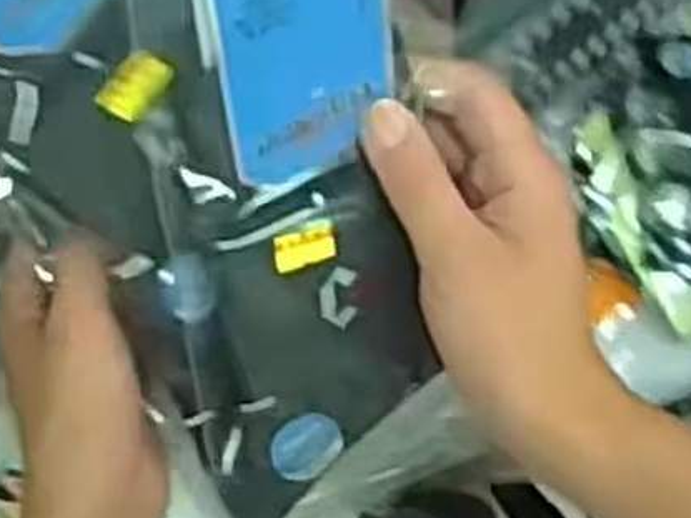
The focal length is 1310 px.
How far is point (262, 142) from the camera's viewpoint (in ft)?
1.39

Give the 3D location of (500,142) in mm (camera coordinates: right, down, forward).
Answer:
(52, -39, 449)

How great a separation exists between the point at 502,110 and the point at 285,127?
0.08 meters

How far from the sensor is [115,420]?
0.45 metres

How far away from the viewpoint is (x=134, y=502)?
0.46 metres

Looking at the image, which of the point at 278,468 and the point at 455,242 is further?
the point at 278,468

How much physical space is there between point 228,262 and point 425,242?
6.7 centimetres

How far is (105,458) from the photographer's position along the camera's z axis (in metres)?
0.45

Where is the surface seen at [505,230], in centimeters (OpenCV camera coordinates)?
(5.3, -0.9, 44.4)

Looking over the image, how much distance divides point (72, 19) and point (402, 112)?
0.381 feet

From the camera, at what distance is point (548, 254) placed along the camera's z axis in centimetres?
43.4

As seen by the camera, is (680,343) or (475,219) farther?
(680,343)

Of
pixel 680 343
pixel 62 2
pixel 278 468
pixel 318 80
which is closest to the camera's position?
pixel 62 2

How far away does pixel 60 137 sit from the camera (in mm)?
394

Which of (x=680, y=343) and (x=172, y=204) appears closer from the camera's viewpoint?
(x=172, y=204)

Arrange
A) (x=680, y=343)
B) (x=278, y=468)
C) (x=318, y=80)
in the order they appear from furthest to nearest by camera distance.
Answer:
1. (x=680, y=343)
2. (x=278, y=468)
3. (x=318, y=80)

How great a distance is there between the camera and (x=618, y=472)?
0.44 meters

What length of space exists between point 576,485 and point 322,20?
0.17 m

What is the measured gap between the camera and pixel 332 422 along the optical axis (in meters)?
0.48

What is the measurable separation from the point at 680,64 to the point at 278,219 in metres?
0.59

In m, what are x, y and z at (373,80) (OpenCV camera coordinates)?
(0.009, -0.059, 0.439)

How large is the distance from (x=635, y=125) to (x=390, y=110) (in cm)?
58.3

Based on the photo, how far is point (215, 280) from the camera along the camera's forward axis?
44.7cm
